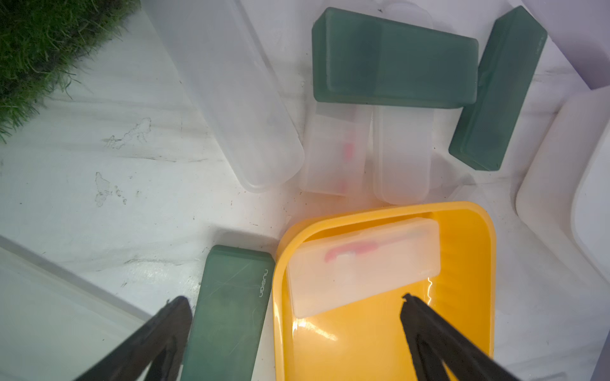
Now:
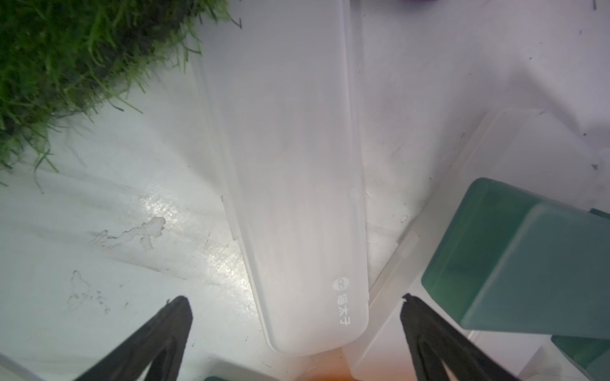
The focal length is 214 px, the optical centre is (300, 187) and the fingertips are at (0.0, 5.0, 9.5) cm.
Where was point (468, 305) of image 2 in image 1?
[324, 74]
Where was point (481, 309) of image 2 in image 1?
[336, 78]
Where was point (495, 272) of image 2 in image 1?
[329, 53]
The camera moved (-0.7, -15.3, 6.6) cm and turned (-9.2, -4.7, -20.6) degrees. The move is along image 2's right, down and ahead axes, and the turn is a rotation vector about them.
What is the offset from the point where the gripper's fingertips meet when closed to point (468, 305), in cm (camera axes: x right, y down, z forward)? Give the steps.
Match in image 1: (324, 74)
Lens distortion: small, but non-square pixels can throw off triangulation
Depth by eye ~ 10.2 cm
Right of the camera ~ 8.0 cm
Down from the camera ~ 5.3 cm
From the fingertips = (right, down, depth) - fingertips = (8.0, 5.3, 10.2) - (0.0, 5.0, 9.5) = (8.0, 0.3, 0.7) cm
Would the fingertips close on that exact spot? no
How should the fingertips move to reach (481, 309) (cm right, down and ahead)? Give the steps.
Match in image 1: (336, 78)
Lens distortion: small
Corrected for the turn = (336, 78) rotated by (9.2, 4.7, 20.6) degrees = (406, 54)
Shift in y = 54 - 309 = -255 px
Pixels from centre = 54 - 187 = -133 px
Depth = (focal length * move down - pixels from centre * move ahead) / shift = (214 * (-15.3) - (-133) * 6.6) / (-255) = (-3274.2 - (-877.8)) / (-255) = -2396.4 / (-255) = 9.4 cm
Right of the camera ~ 8.0 cm
Down from the camera ~ 5.0 cm
From the fingertips = (right, down, depth) - fingertips = (8.0, 5.0, 9.4) - (0.0, 5.0, 9.5) = (8.0, 0.0, -0.1) cm
Would the fingertips close on that exact spot? no
